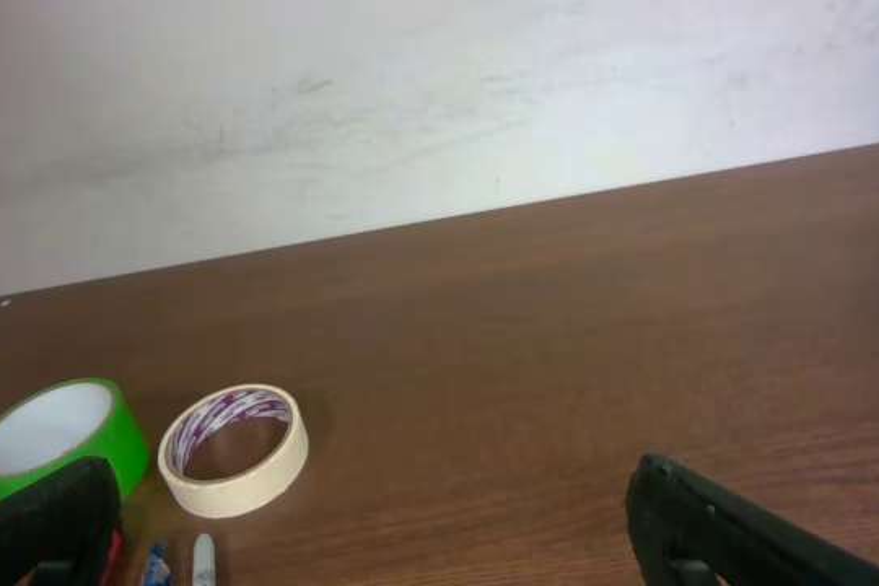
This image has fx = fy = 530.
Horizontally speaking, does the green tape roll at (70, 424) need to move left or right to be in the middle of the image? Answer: Right.
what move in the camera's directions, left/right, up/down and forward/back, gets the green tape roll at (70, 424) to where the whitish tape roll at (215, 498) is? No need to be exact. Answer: Right: 12 centimeters, down: 3 centimeters and back: 6 centimeters.
